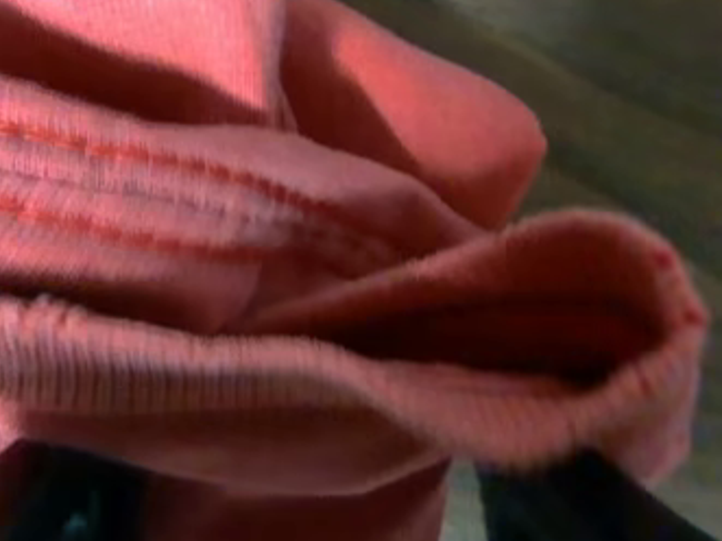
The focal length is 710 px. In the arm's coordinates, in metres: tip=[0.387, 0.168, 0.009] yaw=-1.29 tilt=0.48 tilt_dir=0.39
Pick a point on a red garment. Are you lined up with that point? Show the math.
Red garment: at (86, 210)
Spot straight below the gripper: (288, 442)
Offset right in the image: about -0.018 m
Offset up in the image: about 0.031 m
Image right, in the arm's axes = (cos(yaw), sin(yaw)) = (cos(-1.29), sin(-1.29)) = (0.277, -0.961)
Image up, in the arm's axes = (-sin(yaw), cos(yaw)) = (0.961, 0.277)
Move = offset right * image right + offset up * image up = -0.018 * (0.277, -0.961) + 0.031 * (0.961, 0.277) = (0.025, 0.026) m
Goal = tip + move = (0.387, 0.168) + (0.025, 0.026) = (0.412, 0.194) m
Distance to move = sqrt(0.025^2 + 0.026^2) = 0.036 m
Lined up (within 0.02 m)? 0.036 >= 0.02, so no
